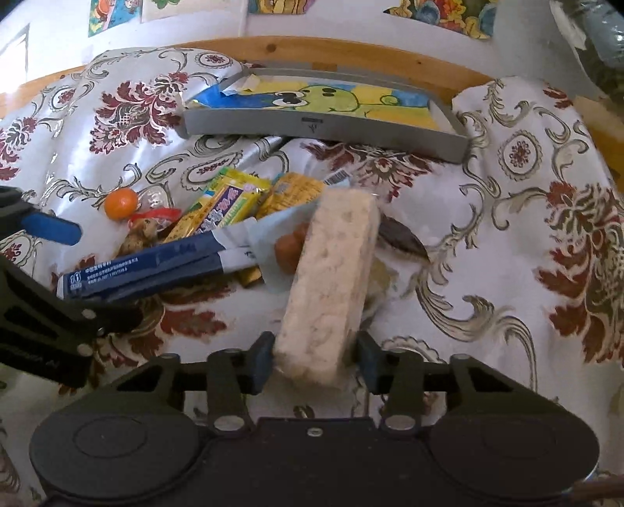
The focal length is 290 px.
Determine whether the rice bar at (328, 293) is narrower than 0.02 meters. No.
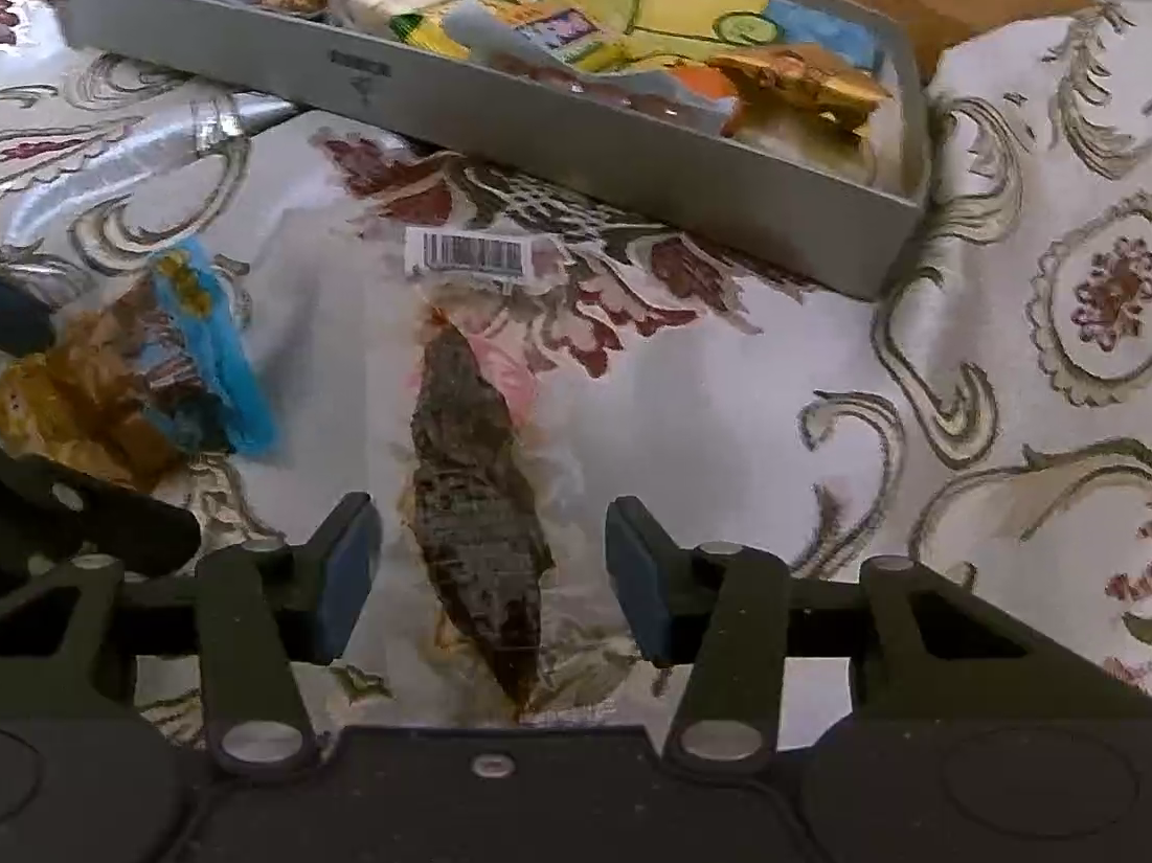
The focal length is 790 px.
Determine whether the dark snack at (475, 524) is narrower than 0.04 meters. Yes.
